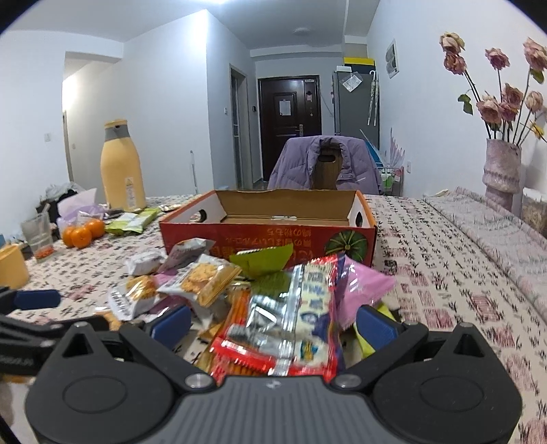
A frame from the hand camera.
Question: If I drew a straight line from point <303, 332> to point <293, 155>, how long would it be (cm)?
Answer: 127.1 cm

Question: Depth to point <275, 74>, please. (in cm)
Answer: 406.8 cm

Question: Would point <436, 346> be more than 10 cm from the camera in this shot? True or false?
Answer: false

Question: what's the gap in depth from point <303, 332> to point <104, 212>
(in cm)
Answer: 44.2 cm

